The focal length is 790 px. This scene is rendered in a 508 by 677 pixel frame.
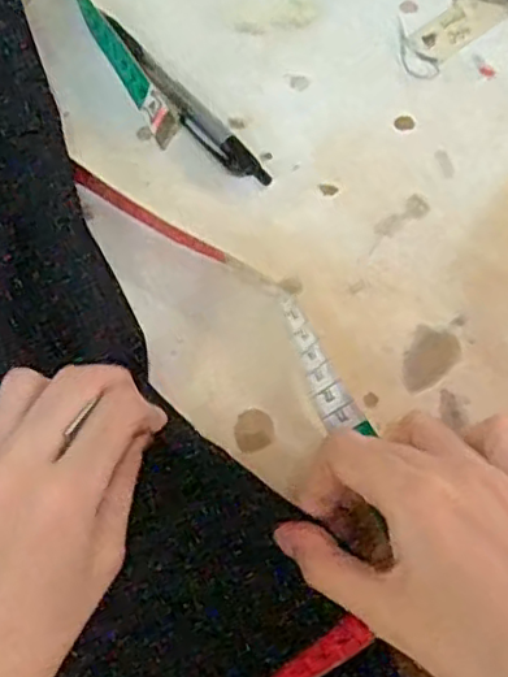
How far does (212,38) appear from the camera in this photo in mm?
414

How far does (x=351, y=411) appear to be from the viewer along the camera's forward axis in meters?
0.329

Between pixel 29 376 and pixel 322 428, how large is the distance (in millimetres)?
125

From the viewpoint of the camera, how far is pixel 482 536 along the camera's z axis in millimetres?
253

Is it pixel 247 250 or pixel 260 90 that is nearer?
pixel 247 250

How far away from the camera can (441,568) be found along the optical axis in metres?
0.251

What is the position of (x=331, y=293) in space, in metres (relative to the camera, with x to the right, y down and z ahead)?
(0.035, -0.020, 0.358)

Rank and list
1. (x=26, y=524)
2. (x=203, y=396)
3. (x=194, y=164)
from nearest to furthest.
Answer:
(x=26, y=524)
(x=203, y=396)
(x=194, y=164)

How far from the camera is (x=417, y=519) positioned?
0.255 m

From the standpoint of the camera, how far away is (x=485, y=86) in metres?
0.411

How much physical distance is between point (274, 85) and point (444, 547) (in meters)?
0.252

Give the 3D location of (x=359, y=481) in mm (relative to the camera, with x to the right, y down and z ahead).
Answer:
(37, 50, 276)

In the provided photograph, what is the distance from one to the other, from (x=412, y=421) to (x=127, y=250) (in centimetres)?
15.0

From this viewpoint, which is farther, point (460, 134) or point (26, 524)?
point (460, 134)

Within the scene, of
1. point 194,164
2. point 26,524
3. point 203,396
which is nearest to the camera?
point 26,524

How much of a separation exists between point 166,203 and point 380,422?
141 mm

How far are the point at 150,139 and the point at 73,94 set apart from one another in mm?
49

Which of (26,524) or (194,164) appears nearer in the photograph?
(26,524)

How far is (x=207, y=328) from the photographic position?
1.145 ft

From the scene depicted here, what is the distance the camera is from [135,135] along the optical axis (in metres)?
0.393

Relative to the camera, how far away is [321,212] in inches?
14.75

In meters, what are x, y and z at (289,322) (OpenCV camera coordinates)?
(0.015, -0.007, 0.346)

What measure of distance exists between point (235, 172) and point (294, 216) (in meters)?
0.038
